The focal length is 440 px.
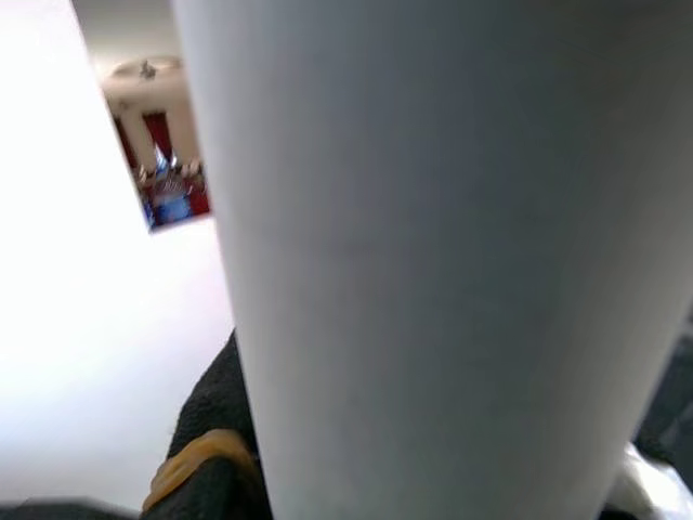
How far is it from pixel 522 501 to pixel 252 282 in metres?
0.051

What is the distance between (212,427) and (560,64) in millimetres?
66

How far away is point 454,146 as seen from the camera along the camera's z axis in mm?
44

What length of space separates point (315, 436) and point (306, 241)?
1.17 inches

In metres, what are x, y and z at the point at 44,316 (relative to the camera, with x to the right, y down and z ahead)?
(-0.543, 0.117, 0.776)

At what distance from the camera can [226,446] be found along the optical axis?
2.57 inches

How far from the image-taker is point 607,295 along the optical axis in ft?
0.173

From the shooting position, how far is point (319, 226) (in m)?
0.052

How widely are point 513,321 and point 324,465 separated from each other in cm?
3.5

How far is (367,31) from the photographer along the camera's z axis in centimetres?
4.4

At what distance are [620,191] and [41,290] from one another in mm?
919

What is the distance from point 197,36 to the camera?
5.5cm

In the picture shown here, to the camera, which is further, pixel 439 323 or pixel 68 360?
pixel 68 360

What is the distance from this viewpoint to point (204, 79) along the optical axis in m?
0.057

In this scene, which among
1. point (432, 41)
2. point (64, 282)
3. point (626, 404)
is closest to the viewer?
point (432, 41)

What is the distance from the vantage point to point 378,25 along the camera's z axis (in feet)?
0.142

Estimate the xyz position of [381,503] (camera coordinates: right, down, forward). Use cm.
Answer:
(0.5, 3.7, 6.4)

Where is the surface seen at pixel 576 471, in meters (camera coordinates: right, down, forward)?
(0.034, 0.033, 0.065)

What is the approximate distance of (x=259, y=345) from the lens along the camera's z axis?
65 mm

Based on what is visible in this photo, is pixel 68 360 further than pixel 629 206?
Yes

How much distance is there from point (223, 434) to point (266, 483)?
0.011 m

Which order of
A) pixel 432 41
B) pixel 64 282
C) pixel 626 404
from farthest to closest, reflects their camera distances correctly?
pixel 64 282
pixel 626 404
pixel 432 41

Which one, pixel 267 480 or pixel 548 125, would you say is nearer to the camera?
pixel 548 125
